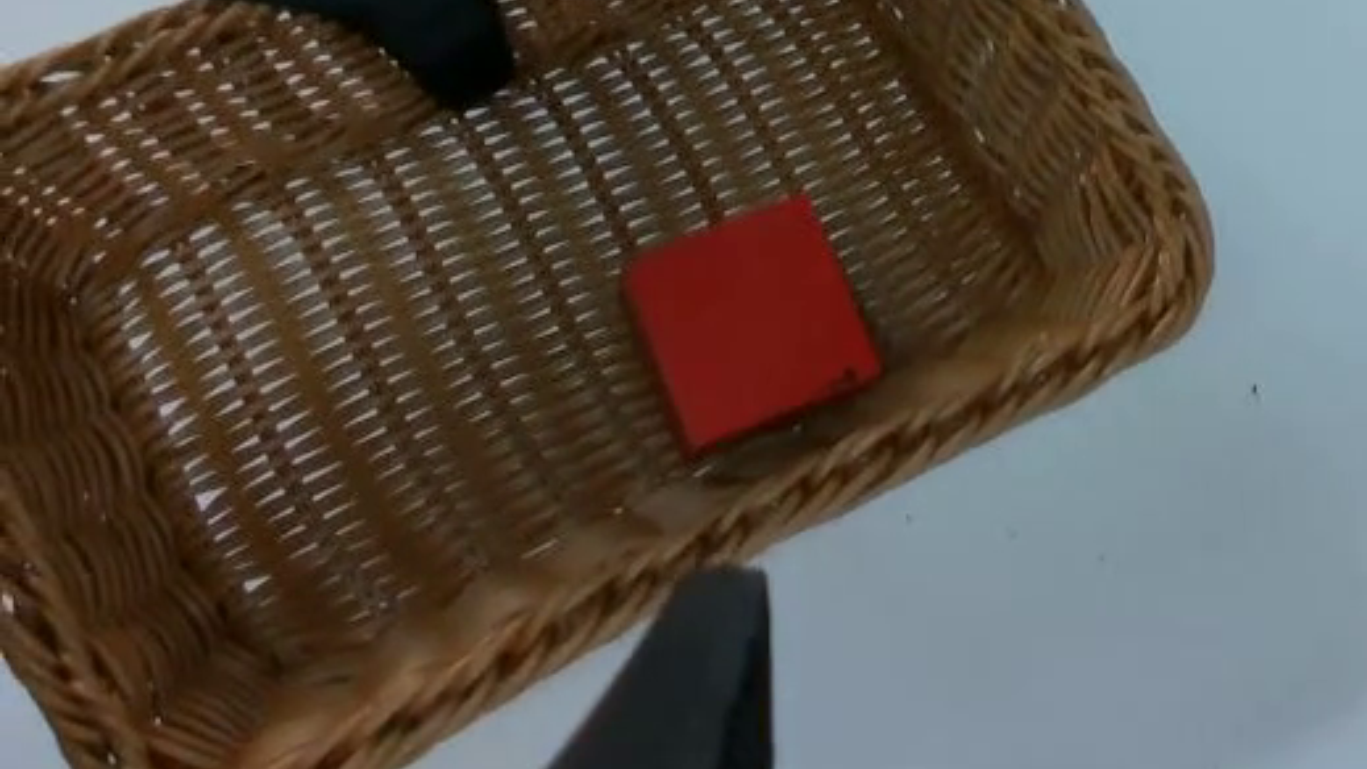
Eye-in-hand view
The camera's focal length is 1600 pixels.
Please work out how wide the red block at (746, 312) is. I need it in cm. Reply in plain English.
Around 6.5 cm, I'd say.
